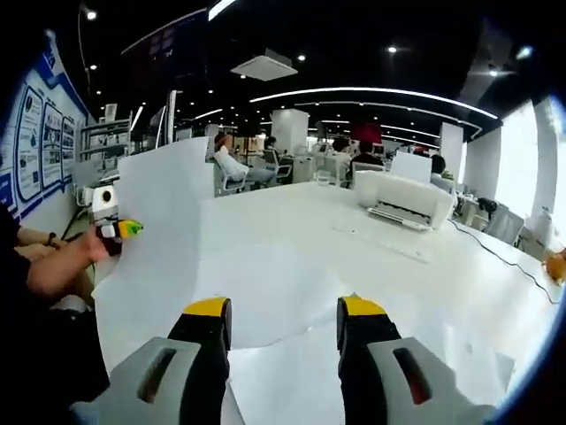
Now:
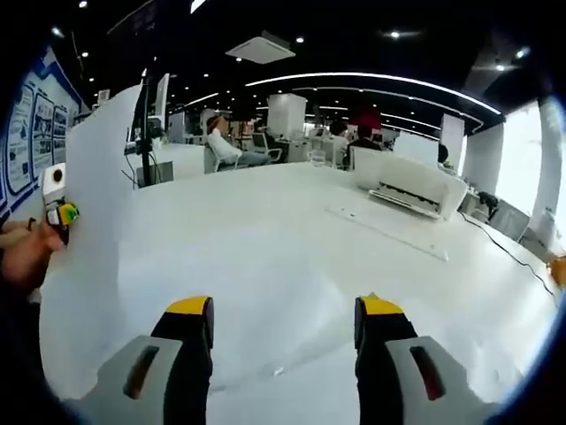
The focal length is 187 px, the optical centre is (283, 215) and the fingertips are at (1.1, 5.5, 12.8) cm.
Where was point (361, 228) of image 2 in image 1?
[360, 242]
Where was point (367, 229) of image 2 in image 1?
[366, 243]
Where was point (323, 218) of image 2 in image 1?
[329, 234]
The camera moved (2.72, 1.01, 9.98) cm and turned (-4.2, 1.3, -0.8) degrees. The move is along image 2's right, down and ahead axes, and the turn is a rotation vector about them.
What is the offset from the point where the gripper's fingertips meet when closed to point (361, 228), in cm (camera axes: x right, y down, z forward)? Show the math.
Same point in image 1: (360, 242)
Lens distortion: small
With the camera's turn undone = (360, 242) rotated by (4.2, -1.3, 0.8) degrees = (354, 229)
Disparity in x = 354 − 361 = -7 px, too small to triangulate
Depth by eye ≈ 33.9 cm
Right of the camera ≈ 15.1 cm
Down from the camera ≈ 2.6 cm
From the fingertips = (right, down, depth) − fingertips = (15.1, 2.6, 33.9) − (1.1, 5.5, 12.8) = (14.0, -2.9, 21.1) cm
Between the fingers? no
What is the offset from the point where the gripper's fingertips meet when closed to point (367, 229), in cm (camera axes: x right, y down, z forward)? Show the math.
Same point in image 1: (366, 243)
Lens distortion: small
With the camera's turn undone = (366, 243) rotated by (4.2, -1.3, 0.8) degrees = (360, 230)
Disparity in x = 360 − 367 = -7 px, too small to triangulate
Depth by eye ≈ 33.9 cm
Right of the camera ≈ 16.5 cm
Down from the camera ≈ 2.8 cm
From the fingertips = (right, down, depth) − fingertips = (16.5, 2.8, 33.9) − (1.1, 5.5, 12.8) = (15.4, -2.7, 21.1) cm
Between the fingers? no
